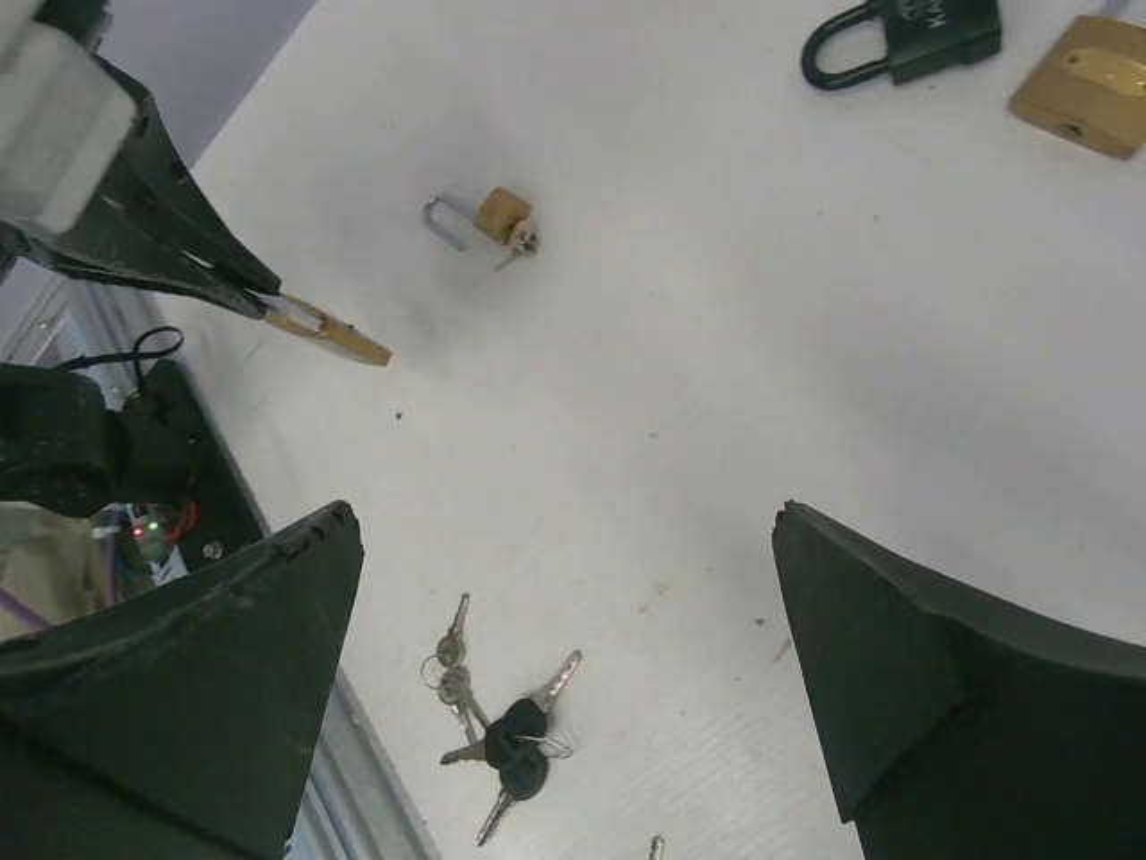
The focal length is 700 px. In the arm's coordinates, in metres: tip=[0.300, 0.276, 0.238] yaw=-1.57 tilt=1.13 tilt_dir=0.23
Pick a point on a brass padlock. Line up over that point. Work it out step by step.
Brass padlock: pixel (1084, 94)
Spot straight below the gripper: (768, 550)
Gap right in the image ≈ 0.150 m
Gap up in the image ≈ 0.194 m
Image right, in the arm's axes = (cos(yaw), sin(yaw)) = (cos(-1.57), sin(-1.57)) = (0.001, -1.000)
Image up, in the arm's axes = (-sin(yaw), cos(yaw)) = (1.000, 0.001)
Move = gap right × image right + gap up × image up = 0.150 × (0.001, -1.000) + 0.194 × (1.000, 0.001) = (0.194, -0.150) m
New position = tip + move = (0.300, 0.276) + (0.194, -0.150) = (0.494, 0.126) m
Length of the move = √(0.194² + (-0.150)²) = 0.245 m
Lined up before the move (within 0.02 m)? 0.245 ≥ 0.02, so no
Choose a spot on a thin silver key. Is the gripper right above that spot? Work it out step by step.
Thin silver key: pixel (507, 801)
Spot straight below the gripper: (768, 550)
Gap right in the image ≈ -0.149 m
Gap up in the image ≈ -0.135 m
Image right, in the arm's axes = (cos(yaw), sin(yaw)) = (cos(-1.57), sin(-1.57)) = (0.001, -1.000)
Image up, in the arm's axes = (-sin(yaw), cos(yaw)) = (1.000, 0.001)
Move = gap right × image right + gap up × image up = -0.149 × (0.001, -1.000) + (-0.135) × (1.000, 0.001) = (-0.135, 0.149) m
New position = tip + move = (0.300, 0.276) + (-0.135, 0.149) = (0.165, 0.425) m
Length of the move = √((-0.135)² + 0.149²) = 0.201 m
Lined up (within 0.02 m)? 0.201 ≥ 0.02, so no
